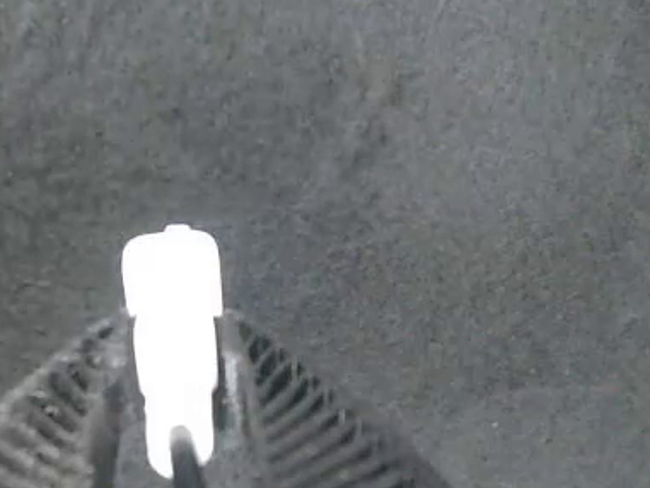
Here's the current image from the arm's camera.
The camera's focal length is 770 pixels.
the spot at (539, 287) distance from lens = 16.8 centimetres
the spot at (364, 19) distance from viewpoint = 14.9 centimetres
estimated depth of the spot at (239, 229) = 15.1 centimetres
